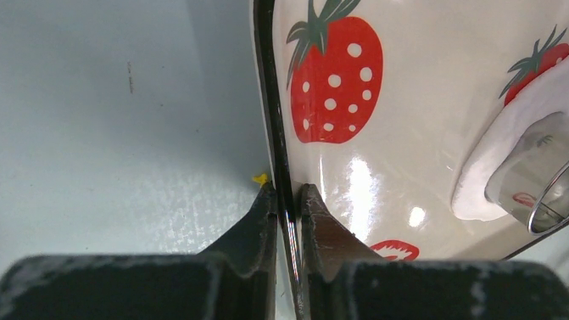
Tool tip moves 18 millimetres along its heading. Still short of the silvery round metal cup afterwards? Yes.
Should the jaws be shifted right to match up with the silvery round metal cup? Yes.
